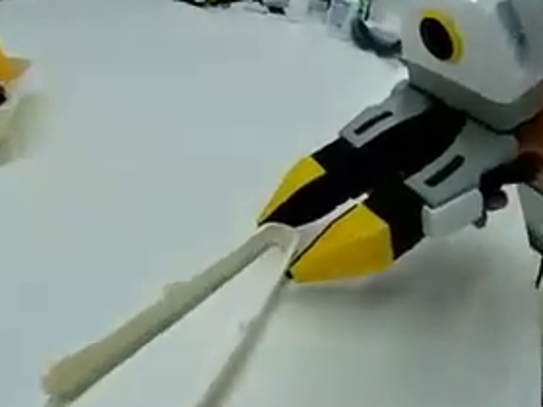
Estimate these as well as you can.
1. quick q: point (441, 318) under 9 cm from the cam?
no
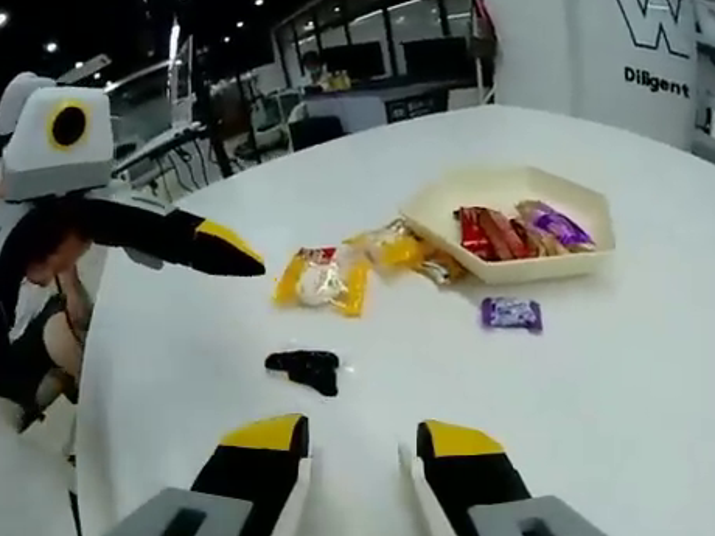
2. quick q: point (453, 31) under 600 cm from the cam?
yes
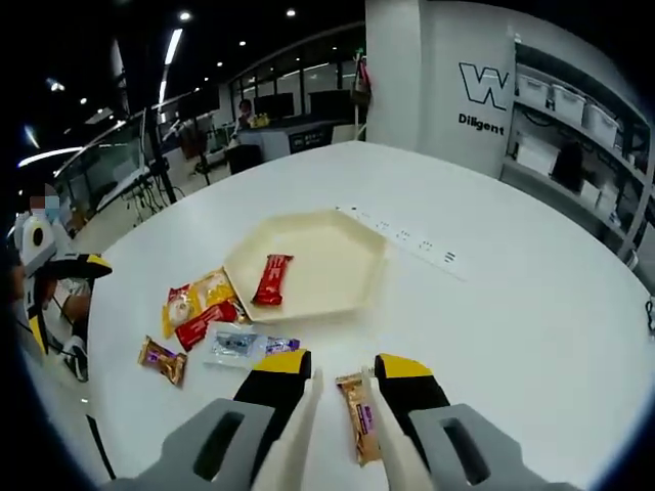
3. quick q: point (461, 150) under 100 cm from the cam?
no
